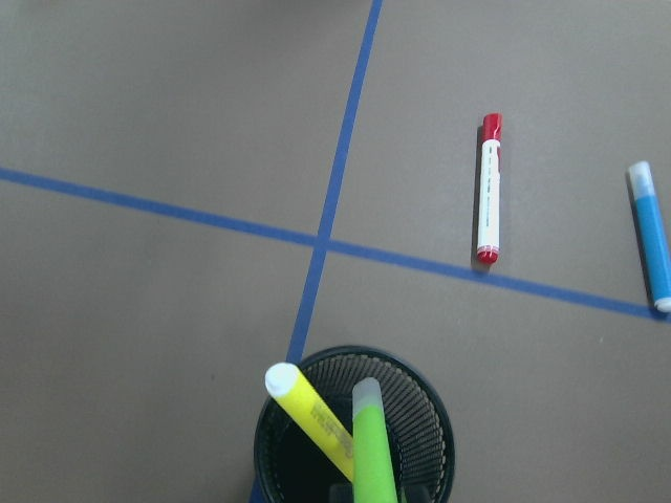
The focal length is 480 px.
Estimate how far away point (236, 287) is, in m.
0.348
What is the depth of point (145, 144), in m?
0.400
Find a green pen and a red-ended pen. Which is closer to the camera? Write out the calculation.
Green pen: pixel (373, 472), depth ~ 17.5 cm
Red-ended pen: pixel (490, 175), depth ~ 39.7 cm
Depths: 17.5 < 39.7
Answer: green pen
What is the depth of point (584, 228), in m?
0.396
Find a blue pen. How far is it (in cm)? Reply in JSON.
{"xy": [651, 225], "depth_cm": 38.8}
